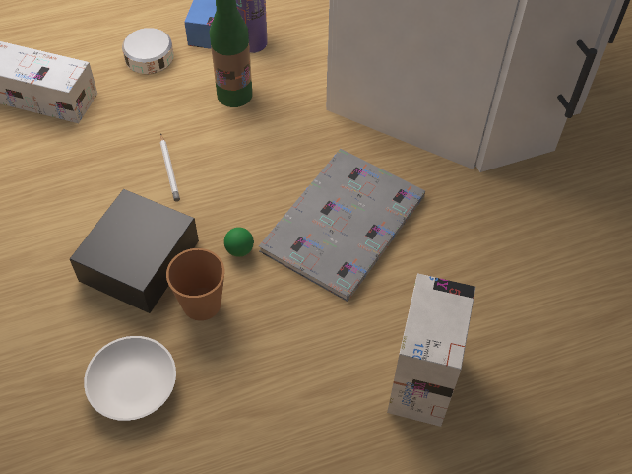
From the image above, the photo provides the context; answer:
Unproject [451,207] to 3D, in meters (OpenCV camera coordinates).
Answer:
(0.203, -0.044, 1.257)

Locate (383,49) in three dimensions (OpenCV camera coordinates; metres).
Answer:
(0.097, -0.271, 1.203)

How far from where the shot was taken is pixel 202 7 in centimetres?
142.7

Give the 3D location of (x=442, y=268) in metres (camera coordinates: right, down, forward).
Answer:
(0.181, 0.045, 1.195)

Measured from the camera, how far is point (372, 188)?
1258 millimetres

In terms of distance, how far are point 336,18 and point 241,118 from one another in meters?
0.25

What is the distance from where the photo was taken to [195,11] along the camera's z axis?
4.662ft

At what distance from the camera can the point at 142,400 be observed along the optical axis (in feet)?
3.51

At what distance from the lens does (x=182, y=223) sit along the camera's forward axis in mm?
1162

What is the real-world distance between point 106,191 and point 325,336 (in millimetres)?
415

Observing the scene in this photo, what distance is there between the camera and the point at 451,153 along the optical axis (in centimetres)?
129.7

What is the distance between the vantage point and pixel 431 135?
4.228ft

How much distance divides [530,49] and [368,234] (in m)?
0.34

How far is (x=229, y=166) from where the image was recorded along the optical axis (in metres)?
1.30

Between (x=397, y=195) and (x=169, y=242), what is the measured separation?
1.144 feet

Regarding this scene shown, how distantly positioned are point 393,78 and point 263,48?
30.5 cm

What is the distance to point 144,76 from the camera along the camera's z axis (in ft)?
4.62
